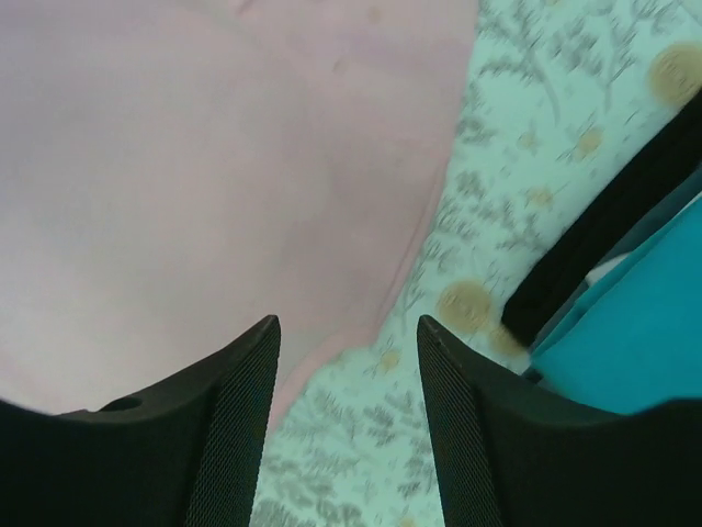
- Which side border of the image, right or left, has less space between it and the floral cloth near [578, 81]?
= right
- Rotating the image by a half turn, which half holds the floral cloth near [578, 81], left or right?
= left
